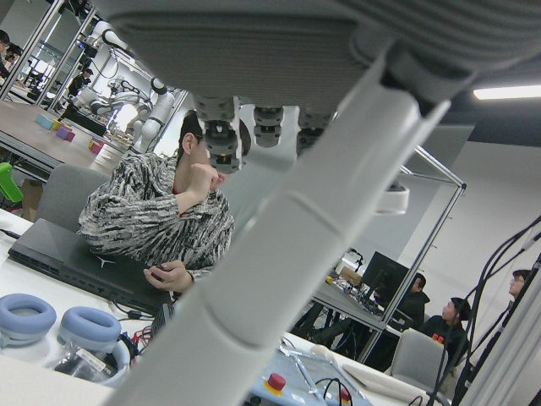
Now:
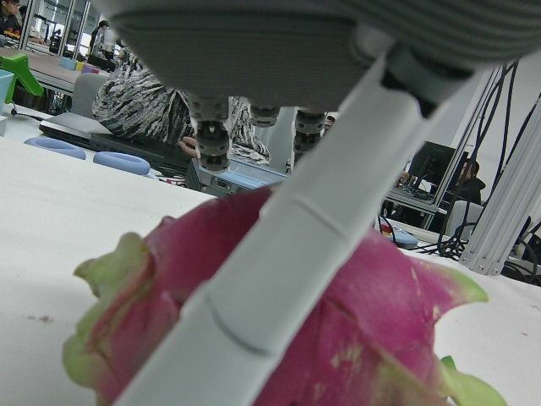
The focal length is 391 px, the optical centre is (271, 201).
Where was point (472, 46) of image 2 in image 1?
on the gripper
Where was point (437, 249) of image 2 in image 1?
out of view
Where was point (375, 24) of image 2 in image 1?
on the gripper
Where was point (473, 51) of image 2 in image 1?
on the gripper
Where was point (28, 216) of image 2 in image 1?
out of view
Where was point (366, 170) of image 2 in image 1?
moved
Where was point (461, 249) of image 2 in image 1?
out of view
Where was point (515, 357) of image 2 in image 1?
out of view
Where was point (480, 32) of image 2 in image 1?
on the gripper
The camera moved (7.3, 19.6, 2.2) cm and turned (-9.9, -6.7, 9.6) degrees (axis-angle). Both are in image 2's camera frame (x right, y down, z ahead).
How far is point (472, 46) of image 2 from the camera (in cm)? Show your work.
In image 1: it moves with the camera, so can't triangulate
Depth by eye ~ 6.4 cm
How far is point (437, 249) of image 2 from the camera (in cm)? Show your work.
In image 1: out of view, so can't triangulate
Depth by eye ~ 75.4 cm
